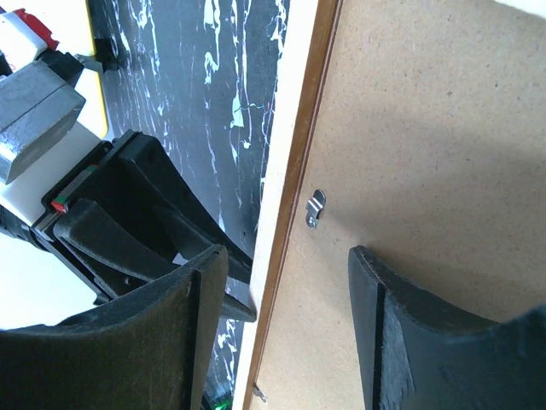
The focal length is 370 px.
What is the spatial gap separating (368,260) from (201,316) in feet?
0.178

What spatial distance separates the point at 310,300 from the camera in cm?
19.2

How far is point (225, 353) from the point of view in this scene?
1.314 feet

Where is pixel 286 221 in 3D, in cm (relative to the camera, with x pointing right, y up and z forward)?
(0.7, -0.8, 18.4)

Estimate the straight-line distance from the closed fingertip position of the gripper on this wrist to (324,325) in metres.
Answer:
0.061

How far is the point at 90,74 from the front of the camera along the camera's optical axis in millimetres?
467

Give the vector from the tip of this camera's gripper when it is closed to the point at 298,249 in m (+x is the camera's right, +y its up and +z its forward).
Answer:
(0.008, -0.004, 0.038)

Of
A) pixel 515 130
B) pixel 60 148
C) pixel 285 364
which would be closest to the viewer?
pixel 515 130

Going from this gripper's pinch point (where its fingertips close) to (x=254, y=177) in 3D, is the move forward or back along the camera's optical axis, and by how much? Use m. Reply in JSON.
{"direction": "forward", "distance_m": 0.084}

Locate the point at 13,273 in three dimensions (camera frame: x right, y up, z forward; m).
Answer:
(-0.439, -0.117, 0.662)

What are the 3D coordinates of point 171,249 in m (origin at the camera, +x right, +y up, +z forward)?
(-0.067, -0.030, 0.252)

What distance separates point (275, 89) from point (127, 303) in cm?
13.3

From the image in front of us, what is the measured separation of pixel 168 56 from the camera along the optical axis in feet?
1.004

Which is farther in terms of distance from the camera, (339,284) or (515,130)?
(339,284)

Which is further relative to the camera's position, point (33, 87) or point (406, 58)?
point (33, 87)

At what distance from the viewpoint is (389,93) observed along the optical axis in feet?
0.369

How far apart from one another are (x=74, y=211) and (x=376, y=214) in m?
0.147

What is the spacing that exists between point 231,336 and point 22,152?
0.266 m

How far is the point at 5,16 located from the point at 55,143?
5.6 centimetres

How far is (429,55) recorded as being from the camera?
0.323 feet

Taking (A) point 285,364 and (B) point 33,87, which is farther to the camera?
(A) point 285,364

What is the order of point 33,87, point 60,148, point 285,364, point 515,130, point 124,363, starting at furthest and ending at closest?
1. point 285,364
2. point 60,148
3. point 33,87
4. point 515,130
5. point 124,363

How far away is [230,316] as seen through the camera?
0.237 meters

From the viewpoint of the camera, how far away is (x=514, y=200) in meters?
0.089

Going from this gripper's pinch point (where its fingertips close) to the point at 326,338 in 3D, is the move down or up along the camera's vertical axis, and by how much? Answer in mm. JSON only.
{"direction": "down", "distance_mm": 50}

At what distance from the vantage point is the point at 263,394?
0.301m

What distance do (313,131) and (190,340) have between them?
3.52 inches
